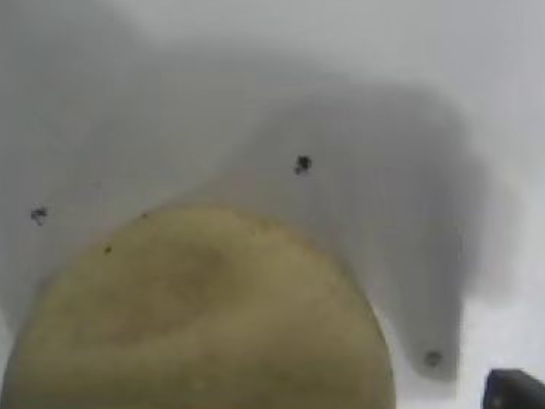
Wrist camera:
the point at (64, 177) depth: 0.123 meters
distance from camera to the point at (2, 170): 0.122 meters
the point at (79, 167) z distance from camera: 0.123 meters
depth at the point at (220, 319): 0.112 meters
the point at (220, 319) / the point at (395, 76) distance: 0.049 meters
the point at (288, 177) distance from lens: 0.127 meters
